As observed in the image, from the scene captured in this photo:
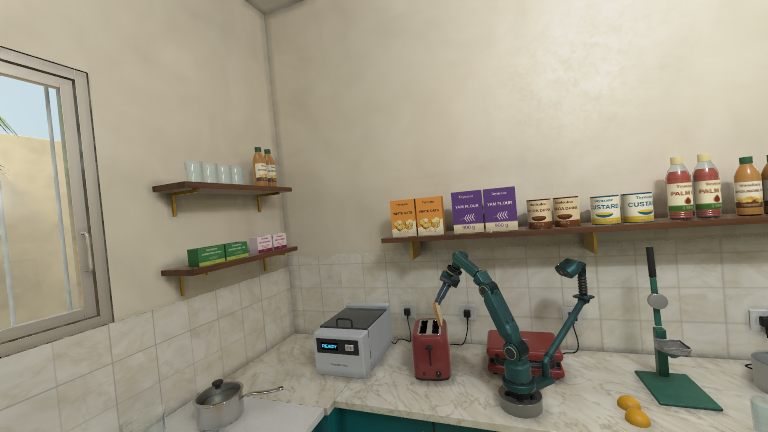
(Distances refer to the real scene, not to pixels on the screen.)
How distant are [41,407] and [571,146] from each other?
2185 millimetres

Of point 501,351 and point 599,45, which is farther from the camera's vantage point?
point 599,45

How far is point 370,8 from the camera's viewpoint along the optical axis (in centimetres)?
179.8

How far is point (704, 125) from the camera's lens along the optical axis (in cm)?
131.9

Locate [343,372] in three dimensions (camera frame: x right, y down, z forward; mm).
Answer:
(-187, 723, 1456)

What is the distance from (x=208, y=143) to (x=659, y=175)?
2101 millimetres

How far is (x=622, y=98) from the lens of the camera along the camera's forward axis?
1.412 m

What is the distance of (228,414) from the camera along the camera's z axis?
118.5cm

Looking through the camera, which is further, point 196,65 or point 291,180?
point 291,180

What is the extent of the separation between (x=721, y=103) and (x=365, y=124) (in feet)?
5.236

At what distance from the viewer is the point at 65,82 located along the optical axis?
108.0 centimetres

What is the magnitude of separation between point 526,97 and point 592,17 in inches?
16.70

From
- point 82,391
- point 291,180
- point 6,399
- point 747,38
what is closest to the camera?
point 6,399

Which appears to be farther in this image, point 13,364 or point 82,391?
point 82,391

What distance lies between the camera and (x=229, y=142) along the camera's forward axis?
1.700m

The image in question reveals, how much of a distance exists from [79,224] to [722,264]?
248.2 cm

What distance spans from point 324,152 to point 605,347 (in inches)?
70.56

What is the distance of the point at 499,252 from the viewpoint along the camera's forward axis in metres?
1.618

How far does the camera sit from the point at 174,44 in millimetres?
1446

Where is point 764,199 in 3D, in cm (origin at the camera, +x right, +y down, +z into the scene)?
(140.7, -6.1, 116.5)

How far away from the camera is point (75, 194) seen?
1082 millimetres

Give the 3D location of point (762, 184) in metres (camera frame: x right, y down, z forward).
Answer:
(1.404, -0.117, 1.169)

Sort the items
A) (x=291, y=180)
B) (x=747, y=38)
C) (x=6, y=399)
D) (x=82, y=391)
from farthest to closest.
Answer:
(x=291, y=180)
(x=747, y=38)
(x=82, y=391)
(x=6, y=399)
